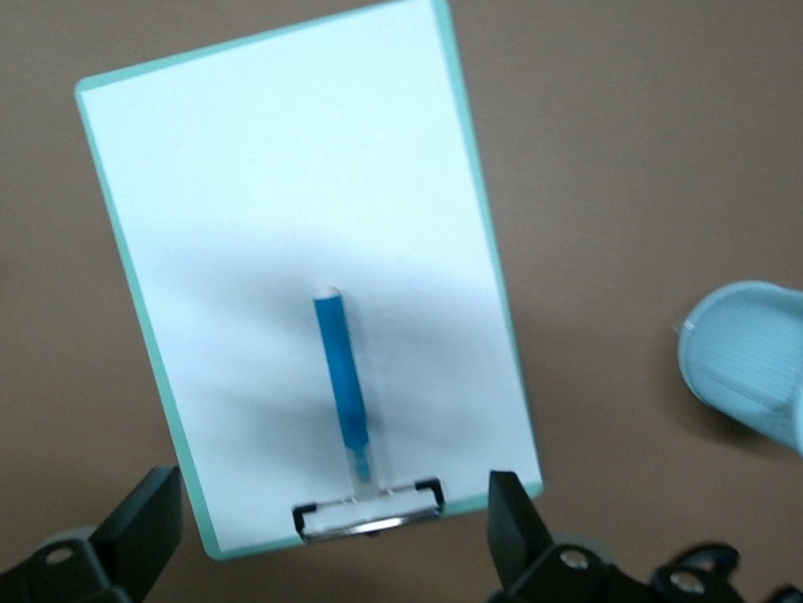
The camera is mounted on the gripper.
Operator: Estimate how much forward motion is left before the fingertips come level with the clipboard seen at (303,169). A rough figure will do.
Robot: 6 in ahead.
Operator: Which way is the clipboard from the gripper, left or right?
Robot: Hmm, left.
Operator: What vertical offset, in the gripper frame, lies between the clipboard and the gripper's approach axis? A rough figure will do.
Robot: Move 5 in up.
